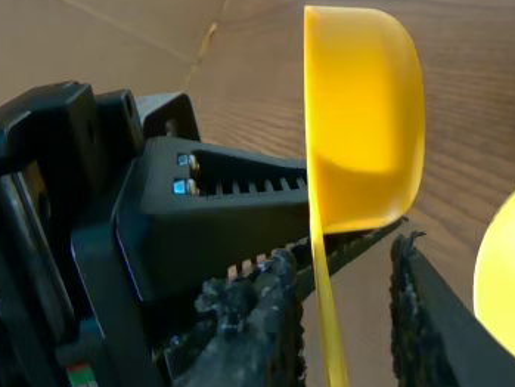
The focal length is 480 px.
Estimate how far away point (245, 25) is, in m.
0.786
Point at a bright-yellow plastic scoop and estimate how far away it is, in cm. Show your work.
Pixel: (363, 67)
Edge pixels: (308, 199), (415, 194)
Apparent size = sqrt((415 - 308)**2 + (199 - 194)**2) = 107 px
Real size ~ 2.5 cm
Depth = focal length * real size / apparent size = 480 * 2.5 / 107 = 11.2 cm
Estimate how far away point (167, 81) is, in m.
0.862
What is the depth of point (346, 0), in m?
0.579
